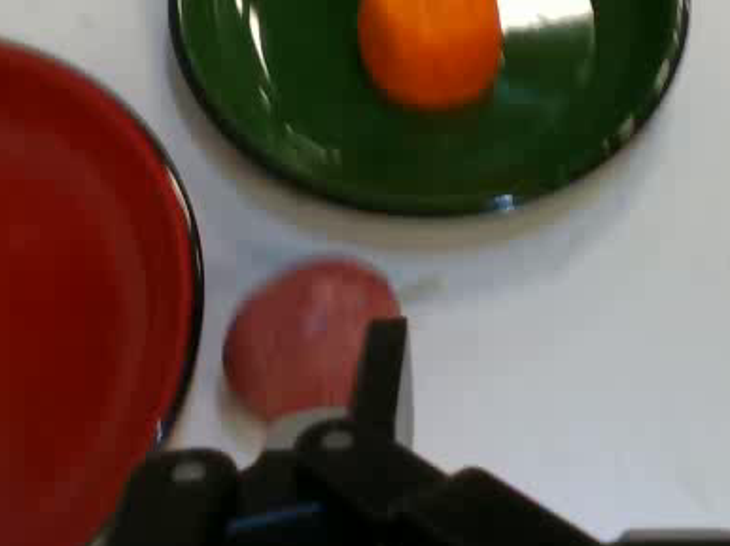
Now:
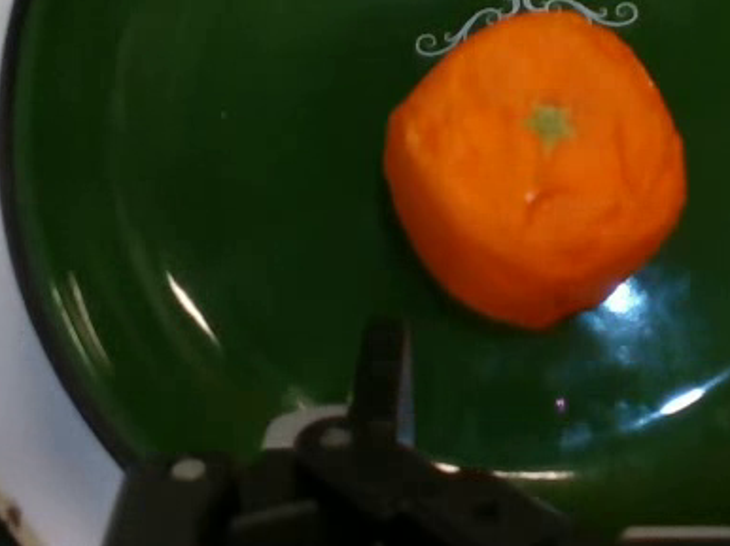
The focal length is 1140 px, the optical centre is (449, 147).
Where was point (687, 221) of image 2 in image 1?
[510, 67]
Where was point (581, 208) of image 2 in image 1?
[446, 13]
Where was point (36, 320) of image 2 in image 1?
[179, 59]
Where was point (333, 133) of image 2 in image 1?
[332, 14]
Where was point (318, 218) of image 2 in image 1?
[320, 50]
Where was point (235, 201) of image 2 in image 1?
[278, 39]
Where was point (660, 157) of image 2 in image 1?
out of view
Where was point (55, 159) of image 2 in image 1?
out of view
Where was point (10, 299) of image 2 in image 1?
[156, 76]
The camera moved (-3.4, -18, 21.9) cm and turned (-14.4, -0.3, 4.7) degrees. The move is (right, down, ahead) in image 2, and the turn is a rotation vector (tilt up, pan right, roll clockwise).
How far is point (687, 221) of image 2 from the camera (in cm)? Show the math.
In image 1: (510, 67)
Lens distortion: small
Without the rotation = (510, 67) rotated by (14.4, 0.3, -4.7) degrees = (500, -238)
Parallax in y = -238 - 221 = -459 px
Pixels from centre = -238 - 147 = -385 px
Depth = (focal length * move down - pixels from centre * move ahead) / parallax = (1140 * (-18) - (-385) * 21.9) / (-459) = (-20520 - (-8431.5)) / (-459) = -12088.5 / (-459) = 26.3 cm
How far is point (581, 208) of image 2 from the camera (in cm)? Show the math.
In image 1: (446, 13)
Lens distortion: small
Without the rotation = (446, 13) rotated by (14.4, 0.3, -4.7) degrees = (428, -292)
Parallax in y = -292 - 208 = -500 px
Pixels from centre = -292 - 147 = -439 px
Depth = (focal length * move down - pixels from centre * move ahead) / parallax = (1140 * (-18) - (-439) * 21.9) / (-500) = (-20520 - (-9614.1)) / (-500) = -10905.9 / (-500) = 21.8 cm
